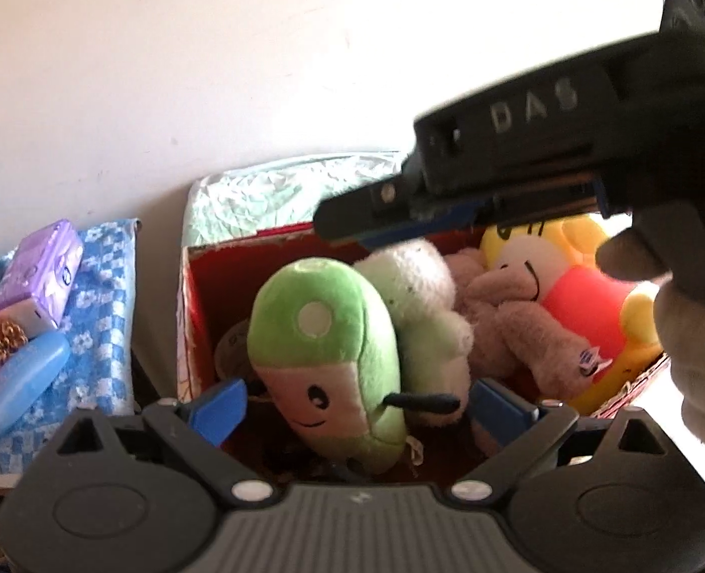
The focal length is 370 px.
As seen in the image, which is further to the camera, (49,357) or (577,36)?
(577,36)

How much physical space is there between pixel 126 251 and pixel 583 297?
1.677 ft

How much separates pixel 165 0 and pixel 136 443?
23.00 inches

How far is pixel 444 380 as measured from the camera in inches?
7.73

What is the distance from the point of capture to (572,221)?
206mm

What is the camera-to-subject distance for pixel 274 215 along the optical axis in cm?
48.9

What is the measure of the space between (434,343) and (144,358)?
2.553 ft

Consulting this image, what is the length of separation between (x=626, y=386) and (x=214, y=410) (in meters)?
0.185

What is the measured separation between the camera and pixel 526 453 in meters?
0.069

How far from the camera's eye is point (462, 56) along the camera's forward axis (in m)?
0.583

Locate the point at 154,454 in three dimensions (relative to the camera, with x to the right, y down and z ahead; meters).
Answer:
(-0.053, 0.044, 0.081)

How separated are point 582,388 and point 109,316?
435mm

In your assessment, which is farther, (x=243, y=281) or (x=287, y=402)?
(x=243, y=281)

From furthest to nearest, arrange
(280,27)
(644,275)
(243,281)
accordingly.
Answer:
(280,27) → (243,281) → (644,275)

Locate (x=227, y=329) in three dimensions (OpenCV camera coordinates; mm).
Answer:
(-92, 31, 262)

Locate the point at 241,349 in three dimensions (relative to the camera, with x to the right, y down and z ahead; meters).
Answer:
(-0.080, 0.045, 0.258)

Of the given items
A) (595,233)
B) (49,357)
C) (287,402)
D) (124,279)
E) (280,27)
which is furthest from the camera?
(280,27)

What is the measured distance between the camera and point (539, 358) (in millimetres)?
187

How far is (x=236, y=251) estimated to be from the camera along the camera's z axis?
0.742ft

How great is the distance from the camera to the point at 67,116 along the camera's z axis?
415mm

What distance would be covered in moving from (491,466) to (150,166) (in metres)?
0.635

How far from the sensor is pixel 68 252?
376 millimetres

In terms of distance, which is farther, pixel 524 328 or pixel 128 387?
pixel 128 387
